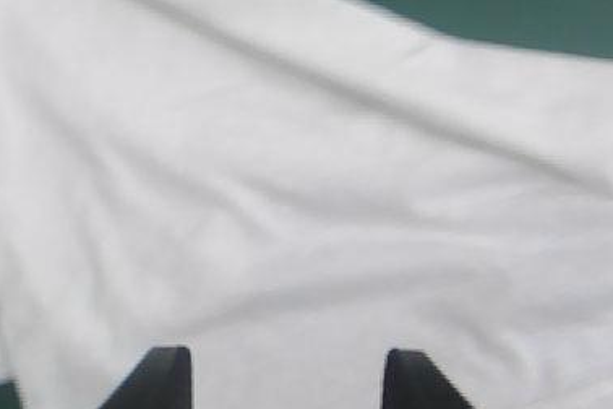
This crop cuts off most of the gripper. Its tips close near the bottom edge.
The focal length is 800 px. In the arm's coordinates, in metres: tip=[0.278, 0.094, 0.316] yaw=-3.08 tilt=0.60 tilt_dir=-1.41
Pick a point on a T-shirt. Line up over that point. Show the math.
T-shirt: pixel (247, 167)
Where the gripper would land: (310, 394)
Gap right in the picture: about -0.030 m
Gap up in the picture: about 0.100 m
Picture right, in the arm's axes = (cos(yaw), sin(yaw)) = (cos(-3.08), sin(-3.08)) = (-0.998, -0.062)
Picture up, in the arm's axes = (-sin(yaw), cos(yaw)) = (0.062, -0.998)
Move = gap right * picture right + gap up * picture up = -0.030 * (-0.998, -0.062) + 0.100 * (0.062, -0.998) = (0.036, -0.098) m
Target = tip + move = (0.278, 0.094) + (0.036, -0.098) = (0.314, -0.004) m
Length of the move = sqrt(0.036^2 + (-0.098)^2) = 0.104 m
Lined up before the move (within 0.02 m)? 0.104 >= 0.02, so no
